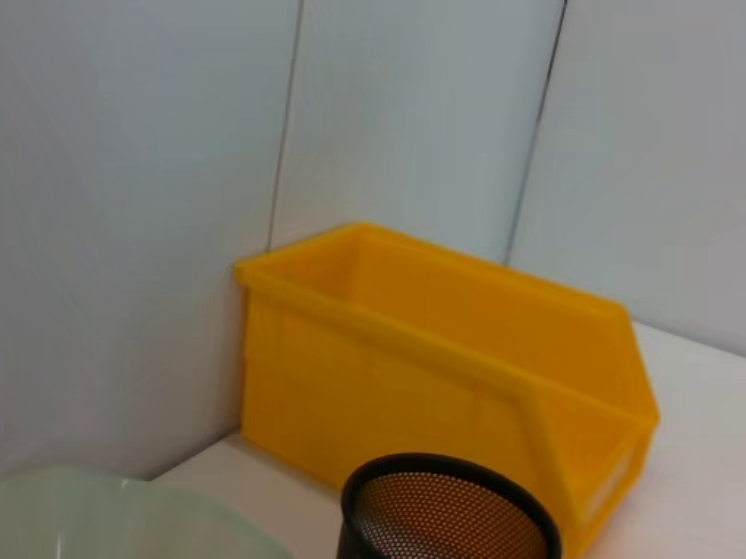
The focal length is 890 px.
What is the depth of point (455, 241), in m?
0.78
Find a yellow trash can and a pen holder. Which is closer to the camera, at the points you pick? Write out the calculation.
Yellow trash can: at (447, 371), depth ≈ 44.9 cm
Pen holder: at (447, 517), depth ≈ 38.3 cm
Depths: 38.3 < 44.9
Answer: pen holder
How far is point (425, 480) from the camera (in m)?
0.38
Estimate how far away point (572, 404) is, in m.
0.54
